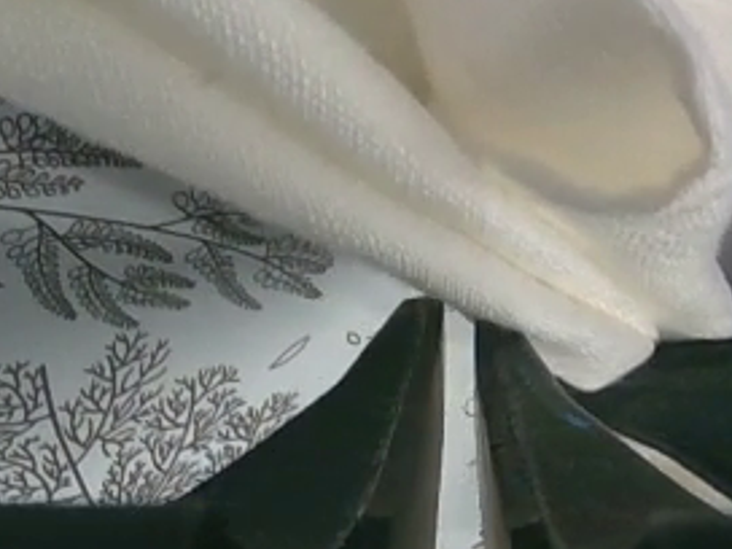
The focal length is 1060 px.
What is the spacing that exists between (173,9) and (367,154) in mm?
30

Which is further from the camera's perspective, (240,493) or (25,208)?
(25,208)

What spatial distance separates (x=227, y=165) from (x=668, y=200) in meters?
0.069

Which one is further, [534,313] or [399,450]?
[534,313]

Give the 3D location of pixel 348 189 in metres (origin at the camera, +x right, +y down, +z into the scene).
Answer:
(-0.002, -0.010, 0.129)

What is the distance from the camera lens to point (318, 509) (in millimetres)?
80

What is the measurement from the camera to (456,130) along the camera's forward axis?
14.5 centimetres

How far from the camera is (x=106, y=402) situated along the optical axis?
150 mm

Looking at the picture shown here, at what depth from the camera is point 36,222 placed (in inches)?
4.88

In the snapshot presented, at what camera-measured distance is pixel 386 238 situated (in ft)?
0.438

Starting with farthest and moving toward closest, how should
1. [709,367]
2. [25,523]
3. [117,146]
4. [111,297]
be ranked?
[709,367], [111,297], [117,146], [25,523]

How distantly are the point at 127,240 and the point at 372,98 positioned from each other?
0.115ft

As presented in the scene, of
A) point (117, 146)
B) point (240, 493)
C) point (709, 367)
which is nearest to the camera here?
point (240, 493)

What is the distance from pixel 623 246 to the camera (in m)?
0.158

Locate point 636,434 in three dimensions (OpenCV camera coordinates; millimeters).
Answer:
(51, 30, 197)

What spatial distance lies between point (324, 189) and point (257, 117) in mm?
13

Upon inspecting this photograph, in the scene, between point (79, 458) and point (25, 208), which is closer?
point (25, 208)

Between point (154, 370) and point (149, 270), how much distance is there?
0.019m

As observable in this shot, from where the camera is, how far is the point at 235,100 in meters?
0.119

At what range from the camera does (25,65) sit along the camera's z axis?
0.348 ft

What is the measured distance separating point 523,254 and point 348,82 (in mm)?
39

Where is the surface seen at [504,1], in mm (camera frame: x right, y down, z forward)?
(18, -35, 133)

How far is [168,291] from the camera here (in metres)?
0.143
